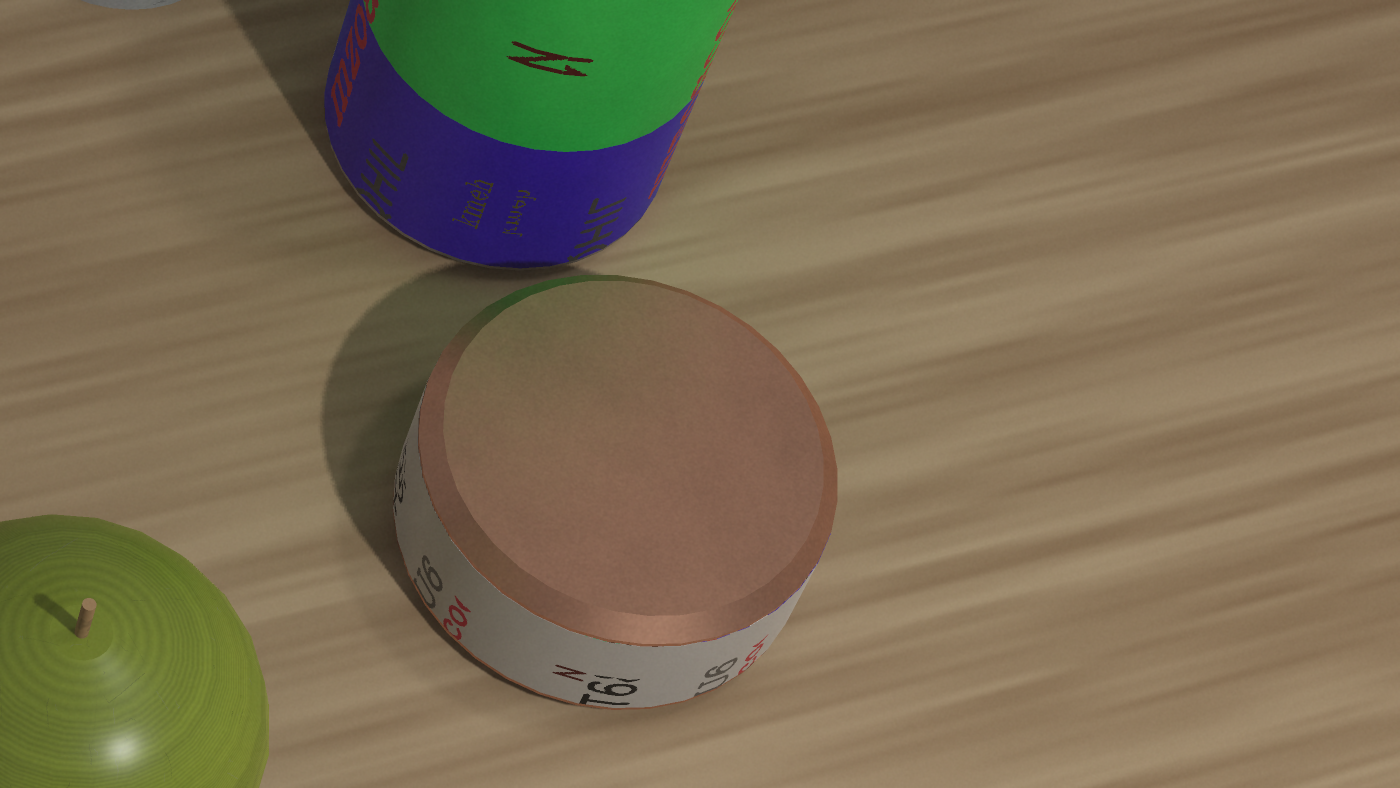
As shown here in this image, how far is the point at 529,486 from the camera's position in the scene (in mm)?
903

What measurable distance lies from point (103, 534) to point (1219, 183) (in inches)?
11.93

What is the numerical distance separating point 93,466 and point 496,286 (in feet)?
0.321

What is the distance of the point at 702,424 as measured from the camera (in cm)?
92.1

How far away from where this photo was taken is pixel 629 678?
0.907 meters

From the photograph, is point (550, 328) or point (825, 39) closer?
point (550, 328)

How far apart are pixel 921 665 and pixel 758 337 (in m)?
0.075

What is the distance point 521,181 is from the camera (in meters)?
0.940

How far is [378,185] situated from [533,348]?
0.062 metres

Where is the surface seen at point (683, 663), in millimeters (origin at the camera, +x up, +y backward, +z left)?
(-52, -906, 3)

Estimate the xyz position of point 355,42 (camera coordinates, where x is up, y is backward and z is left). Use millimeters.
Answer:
(72, -948, 70)

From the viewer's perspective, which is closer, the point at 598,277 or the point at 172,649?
the point at 172,649

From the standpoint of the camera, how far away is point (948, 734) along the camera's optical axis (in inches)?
36.95

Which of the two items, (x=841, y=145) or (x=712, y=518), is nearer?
(x=712, y=518)

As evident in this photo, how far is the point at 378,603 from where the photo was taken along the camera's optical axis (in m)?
0.922

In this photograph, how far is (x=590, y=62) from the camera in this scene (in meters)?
0.907

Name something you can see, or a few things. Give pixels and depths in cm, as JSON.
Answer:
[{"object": "can", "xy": [613, 491], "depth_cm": 90.8}]

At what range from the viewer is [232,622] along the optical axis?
843mm
